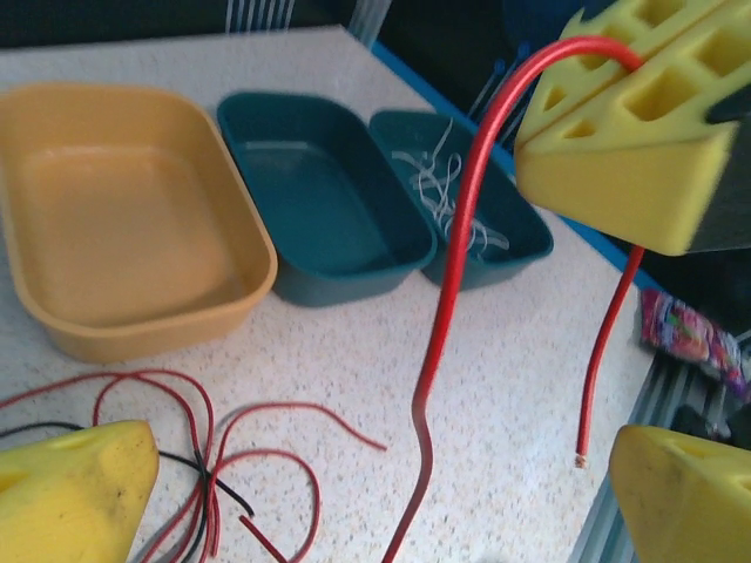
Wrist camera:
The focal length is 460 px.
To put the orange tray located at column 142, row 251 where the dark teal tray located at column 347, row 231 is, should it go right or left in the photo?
right

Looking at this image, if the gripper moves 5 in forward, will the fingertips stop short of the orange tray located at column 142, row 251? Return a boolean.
True

